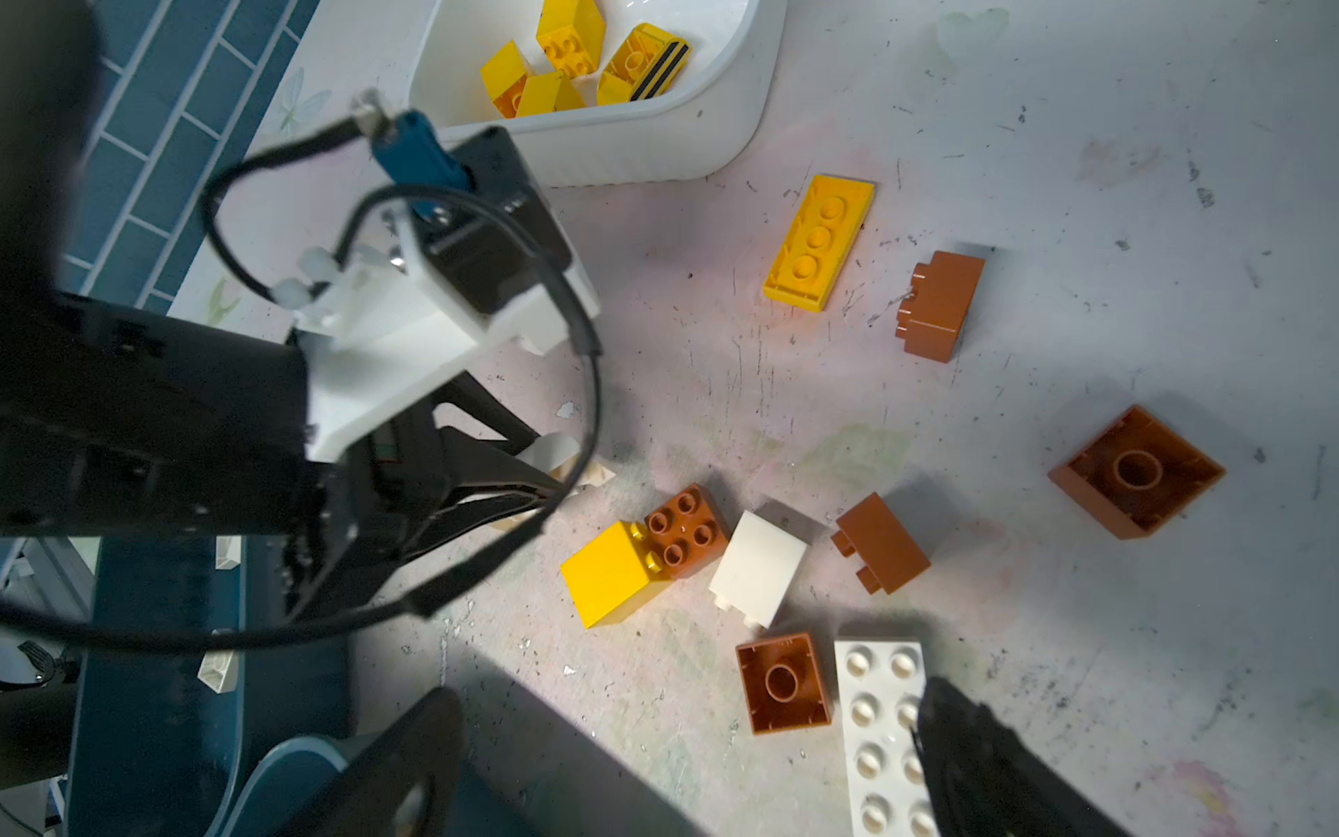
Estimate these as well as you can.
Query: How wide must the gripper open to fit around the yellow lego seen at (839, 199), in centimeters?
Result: 3
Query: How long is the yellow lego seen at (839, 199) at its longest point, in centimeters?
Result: 7
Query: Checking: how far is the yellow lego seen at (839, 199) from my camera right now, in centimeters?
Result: 24
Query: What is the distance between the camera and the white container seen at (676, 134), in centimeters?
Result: 25
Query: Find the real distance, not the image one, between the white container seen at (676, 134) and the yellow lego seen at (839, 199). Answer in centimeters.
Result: 9
